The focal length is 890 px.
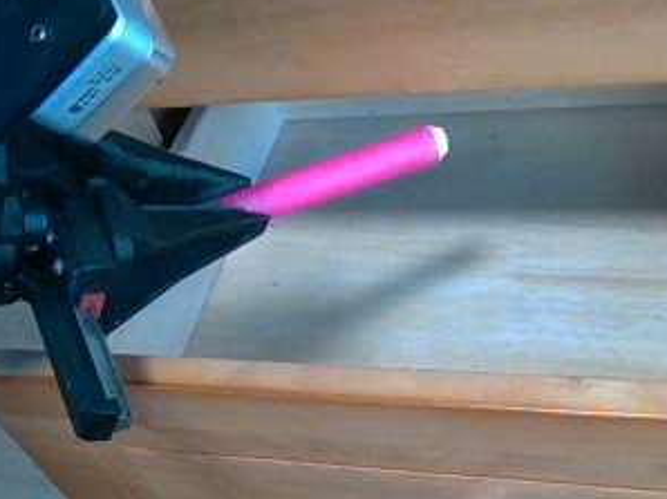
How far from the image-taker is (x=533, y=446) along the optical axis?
10.33 inches

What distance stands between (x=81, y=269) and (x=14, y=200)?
1.09 inches

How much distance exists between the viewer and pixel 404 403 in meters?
0.263

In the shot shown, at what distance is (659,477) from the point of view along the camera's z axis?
26.0cm

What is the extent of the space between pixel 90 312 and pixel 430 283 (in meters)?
0.210

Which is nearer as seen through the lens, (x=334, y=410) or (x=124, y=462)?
(x=334, y=410)

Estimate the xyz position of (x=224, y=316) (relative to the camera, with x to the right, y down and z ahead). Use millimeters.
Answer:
(-55, 35, 456)

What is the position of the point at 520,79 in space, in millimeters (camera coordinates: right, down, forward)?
(73, -66, 355)

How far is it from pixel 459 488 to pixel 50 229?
0.154 metres

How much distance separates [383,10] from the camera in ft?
1.139

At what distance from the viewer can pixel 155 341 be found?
0.419m

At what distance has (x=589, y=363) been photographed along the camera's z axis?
384 mm

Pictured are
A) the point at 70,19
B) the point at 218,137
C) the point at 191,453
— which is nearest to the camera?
the point at 70,19

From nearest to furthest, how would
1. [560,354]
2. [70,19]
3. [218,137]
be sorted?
[70,19] → [560,354] → [218,137]

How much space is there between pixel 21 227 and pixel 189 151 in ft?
0.641

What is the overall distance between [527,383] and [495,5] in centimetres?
15.0

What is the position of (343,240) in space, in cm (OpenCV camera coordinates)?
(0.5, -0.4, 47.5)

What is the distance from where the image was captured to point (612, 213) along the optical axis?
0.443m

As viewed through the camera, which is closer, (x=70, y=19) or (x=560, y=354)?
(x=70, y=19)

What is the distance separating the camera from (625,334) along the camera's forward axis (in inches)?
15.38

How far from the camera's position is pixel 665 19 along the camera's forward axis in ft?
1.053

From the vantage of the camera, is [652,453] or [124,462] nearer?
[652,453]
